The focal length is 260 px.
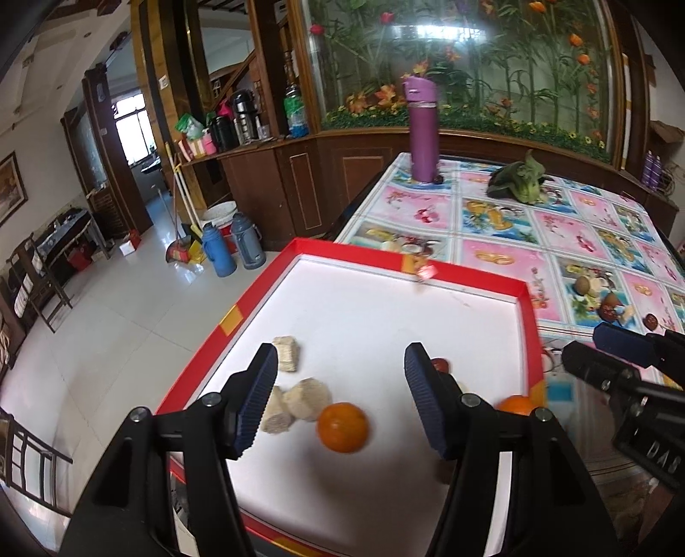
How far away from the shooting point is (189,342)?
1226 mm

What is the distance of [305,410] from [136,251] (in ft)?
10.119

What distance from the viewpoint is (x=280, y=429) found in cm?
15.9

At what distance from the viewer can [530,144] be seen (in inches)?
35.59

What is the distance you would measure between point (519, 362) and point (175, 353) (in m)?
1.463

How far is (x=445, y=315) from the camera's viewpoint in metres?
0.231

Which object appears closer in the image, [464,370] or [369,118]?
[464,370]

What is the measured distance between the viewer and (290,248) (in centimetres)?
28.8

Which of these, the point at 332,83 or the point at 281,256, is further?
the point at 332,83

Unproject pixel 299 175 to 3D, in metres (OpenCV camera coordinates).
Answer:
(-0.229, -0.610, 1.403)

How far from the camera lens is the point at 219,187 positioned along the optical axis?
1865 millimetres

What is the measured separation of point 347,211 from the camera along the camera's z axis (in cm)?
42.3

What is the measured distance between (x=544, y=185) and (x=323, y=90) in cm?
124.2

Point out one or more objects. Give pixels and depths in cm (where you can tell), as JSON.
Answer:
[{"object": "green vegetable", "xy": [520, 182], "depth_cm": 37.6}, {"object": "purple flask", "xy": [422, 133], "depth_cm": 43.8}, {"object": "red-rimmed white tray", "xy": [529, 309], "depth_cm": 19.8}, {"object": "tiled floor", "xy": [106, 309]}, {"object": "red date", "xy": [441, 365]}, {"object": "orange", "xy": [342, 427], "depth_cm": 13.8}]

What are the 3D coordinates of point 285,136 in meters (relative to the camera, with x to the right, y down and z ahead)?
(-0.310, -0.838, 1.325)

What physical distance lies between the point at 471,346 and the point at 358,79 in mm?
1420

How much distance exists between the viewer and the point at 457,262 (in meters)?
0.297

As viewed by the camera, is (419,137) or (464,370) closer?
(464,370)
